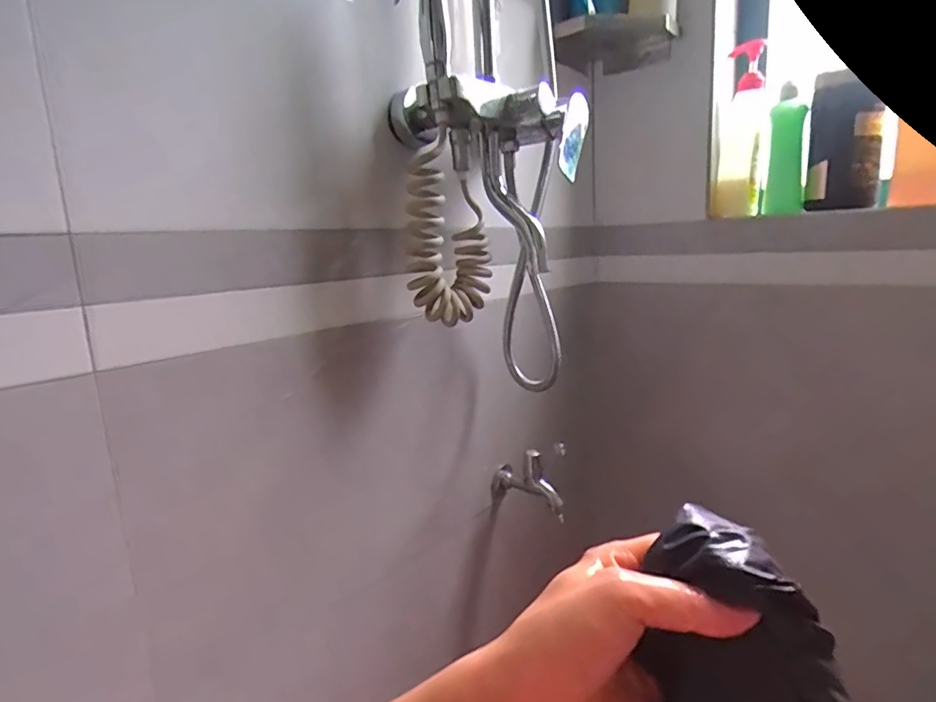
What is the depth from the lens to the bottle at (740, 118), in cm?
84.5
